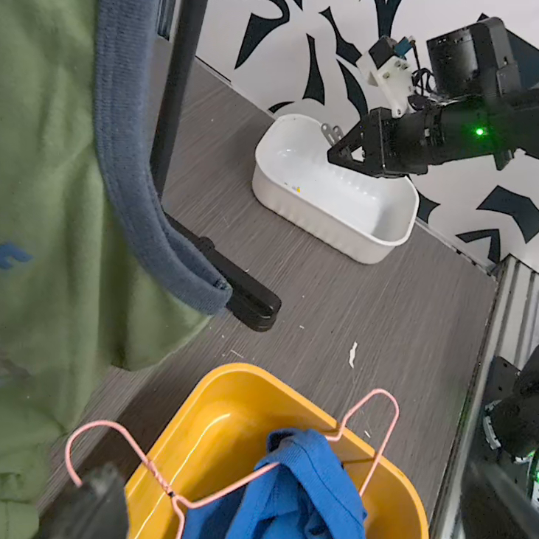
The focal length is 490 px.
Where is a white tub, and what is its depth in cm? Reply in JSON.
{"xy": [294, 147], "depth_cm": 80.3}
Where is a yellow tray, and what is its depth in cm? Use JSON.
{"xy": [240, 405], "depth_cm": 50.9}
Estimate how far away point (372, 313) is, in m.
0.68
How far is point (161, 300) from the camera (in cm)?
27.3
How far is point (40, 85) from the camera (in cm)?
16.9
